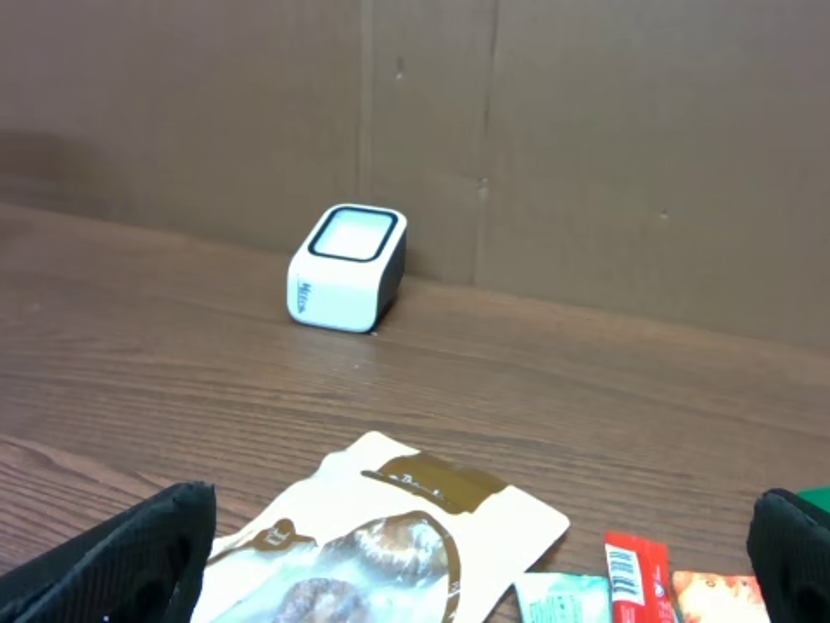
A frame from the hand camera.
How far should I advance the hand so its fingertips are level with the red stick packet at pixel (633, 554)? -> Close to 5in.
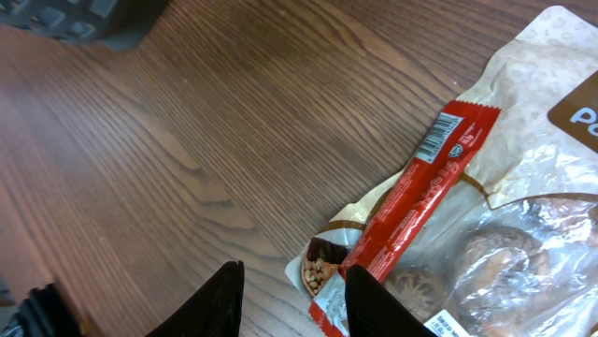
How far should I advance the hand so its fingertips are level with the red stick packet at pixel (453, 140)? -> Close to 3in.
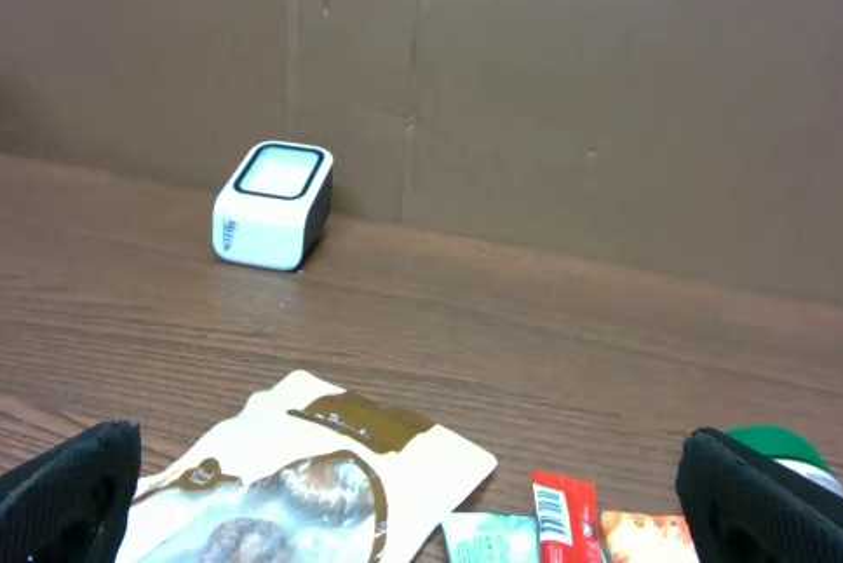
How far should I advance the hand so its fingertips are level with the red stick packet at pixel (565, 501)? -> Close to 5in.
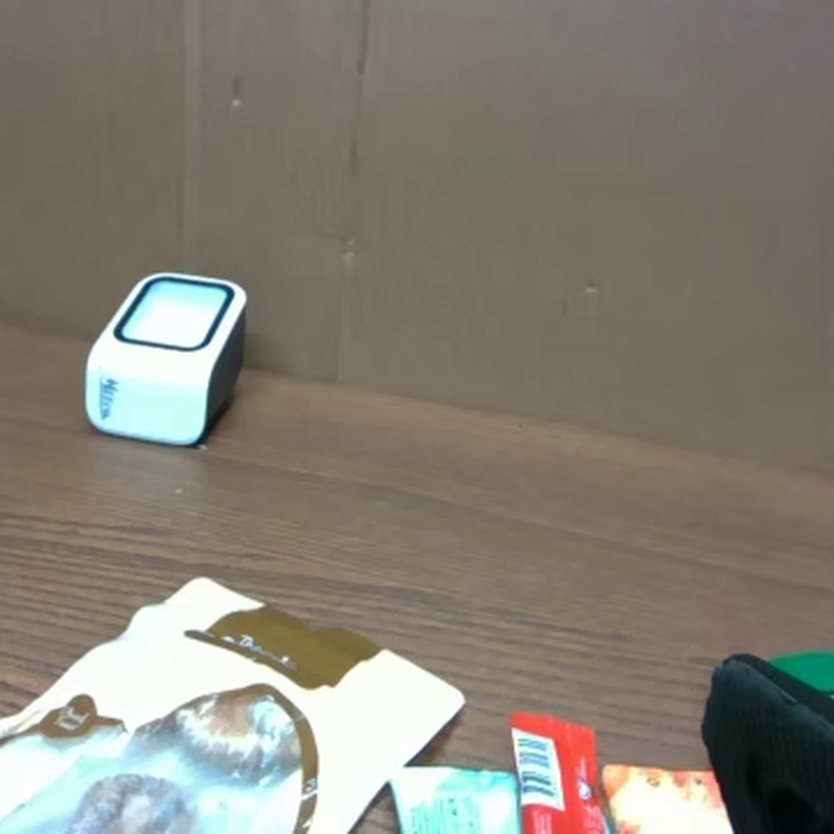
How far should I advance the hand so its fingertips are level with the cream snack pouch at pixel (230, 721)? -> Close to 5in.
